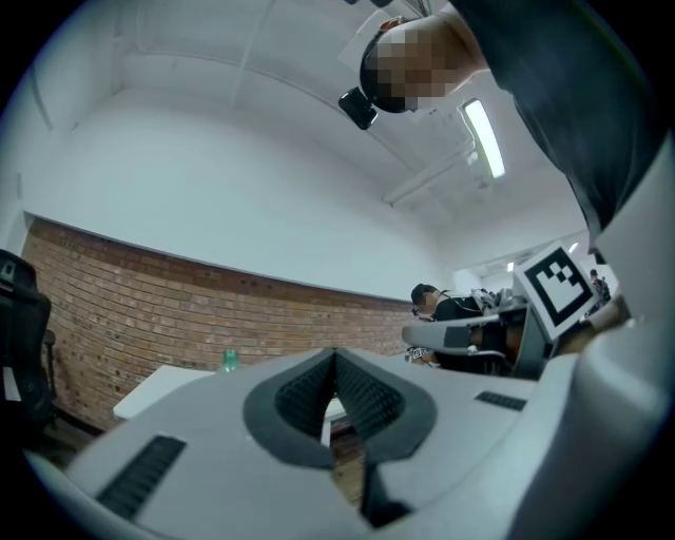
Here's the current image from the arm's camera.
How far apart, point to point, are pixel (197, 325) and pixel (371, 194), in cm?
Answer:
217.4
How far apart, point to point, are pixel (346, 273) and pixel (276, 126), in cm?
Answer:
170.8
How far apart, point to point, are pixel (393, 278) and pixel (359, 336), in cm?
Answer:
74.9
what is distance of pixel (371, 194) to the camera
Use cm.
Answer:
190.0
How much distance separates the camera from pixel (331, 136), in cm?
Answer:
154.4
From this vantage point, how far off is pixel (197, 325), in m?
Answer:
0.794
